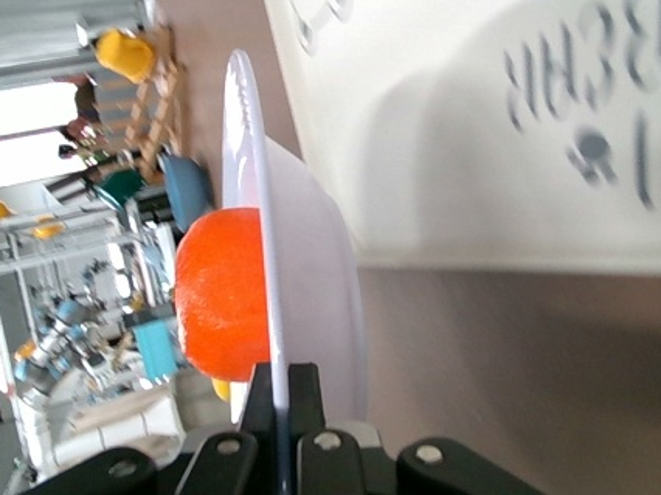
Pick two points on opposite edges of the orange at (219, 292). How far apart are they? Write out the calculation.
Physical span ≈ 6.0 cm
Edges: (214, 212), (226, 382)
Span in pixels = sqrt((226 - 214)^2 + (382 - 212)^2) = 170 px
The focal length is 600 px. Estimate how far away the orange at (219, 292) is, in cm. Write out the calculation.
Distance from the camera = focal length * physical span / span in pixels = 600 * 6.0 / 170 = 21.2 cm
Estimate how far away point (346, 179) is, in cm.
41.6
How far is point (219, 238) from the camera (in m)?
0.21
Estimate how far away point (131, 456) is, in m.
0.11
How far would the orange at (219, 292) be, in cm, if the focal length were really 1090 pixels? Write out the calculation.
Distance from the camera = focal length * physical span / span in pixels = 1090 * 6.0 / 170 = 38.5 cm
